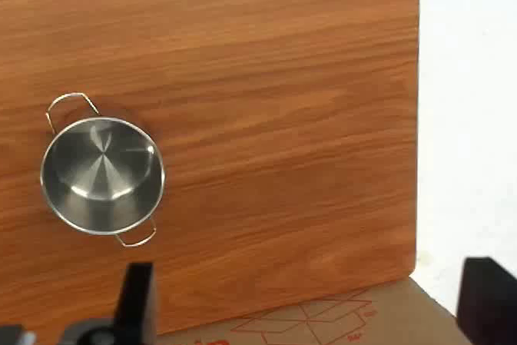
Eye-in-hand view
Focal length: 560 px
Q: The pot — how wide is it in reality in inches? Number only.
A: 3.9
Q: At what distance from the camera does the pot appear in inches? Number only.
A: 19.3
